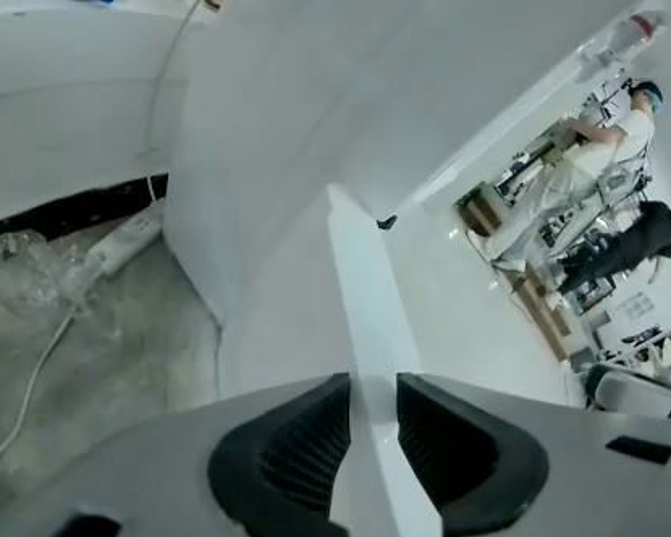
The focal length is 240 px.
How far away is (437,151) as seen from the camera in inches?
5.04

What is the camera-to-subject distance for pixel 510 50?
80 millimetres

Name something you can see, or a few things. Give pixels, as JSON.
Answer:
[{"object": "white cabinet door", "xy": [359, 300]}]

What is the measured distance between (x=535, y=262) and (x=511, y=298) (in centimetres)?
60.2

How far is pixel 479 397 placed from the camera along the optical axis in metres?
0.075

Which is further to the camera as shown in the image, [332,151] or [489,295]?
[489,295]

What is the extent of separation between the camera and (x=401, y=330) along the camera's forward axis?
128mm

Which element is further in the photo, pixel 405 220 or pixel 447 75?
pixel 405 220

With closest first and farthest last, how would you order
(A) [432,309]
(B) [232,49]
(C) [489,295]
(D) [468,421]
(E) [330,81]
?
1. (D) [468,421]
2. (E) [330,81]
3. (B) [232,49]
4. (A) [432,309]
5. (C) [489,295]

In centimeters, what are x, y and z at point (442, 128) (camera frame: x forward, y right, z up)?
(12.0, 6.0, 8.2)

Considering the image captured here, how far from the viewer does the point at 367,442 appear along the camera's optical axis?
0.360 ft

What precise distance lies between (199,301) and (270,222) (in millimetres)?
317

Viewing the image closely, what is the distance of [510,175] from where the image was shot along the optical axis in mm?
2271

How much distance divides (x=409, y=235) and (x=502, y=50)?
1.121 m

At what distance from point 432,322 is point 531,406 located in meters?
0.963

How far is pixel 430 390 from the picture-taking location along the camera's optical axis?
89mm

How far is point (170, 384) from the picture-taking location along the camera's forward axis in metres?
0.362

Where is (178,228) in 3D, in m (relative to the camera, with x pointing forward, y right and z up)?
(0.389, -0.270, 0.064)
